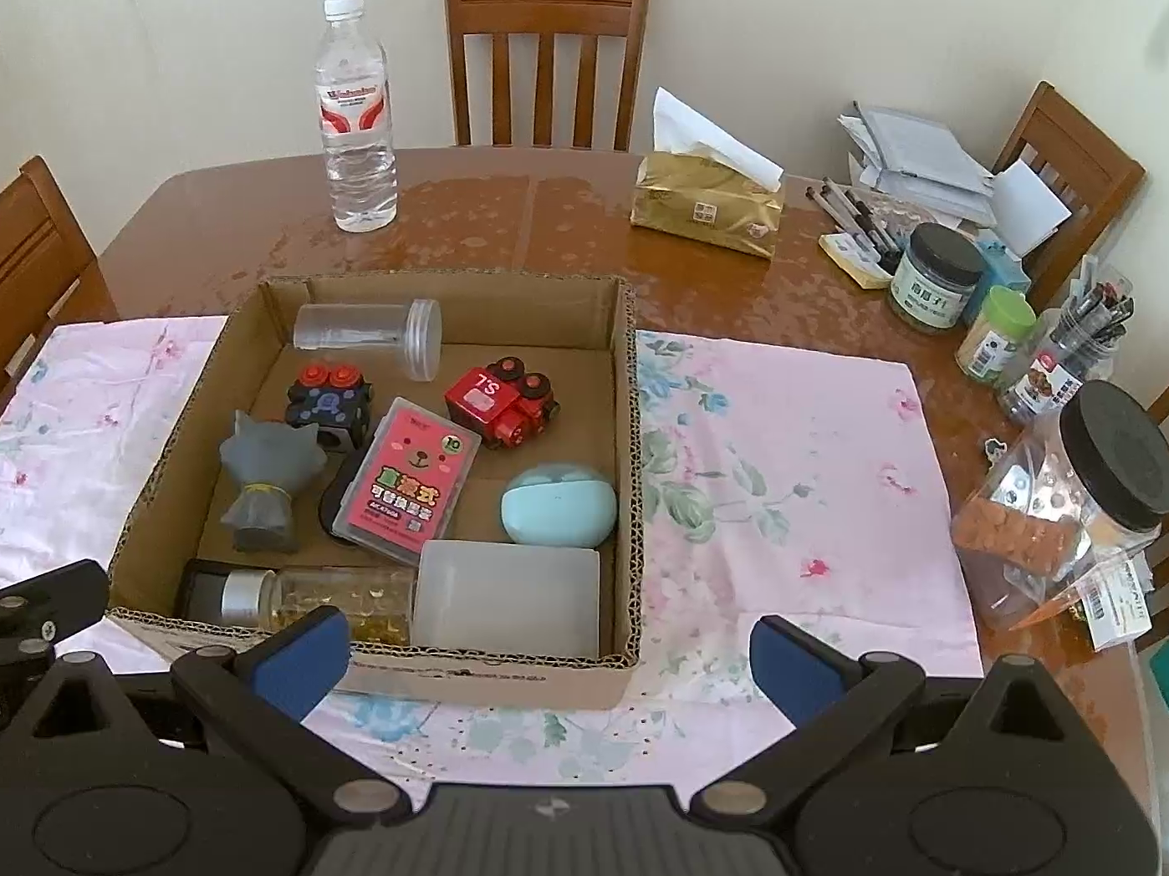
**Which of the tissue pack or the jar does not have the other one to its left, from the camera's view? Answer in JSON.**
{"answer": "the jar"}

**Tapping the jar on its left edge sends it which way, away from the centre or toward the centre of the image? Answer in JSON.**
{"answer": "toward the centre"}

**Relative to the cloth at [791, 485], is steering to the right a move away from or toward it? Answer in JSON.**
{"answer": "toward"}

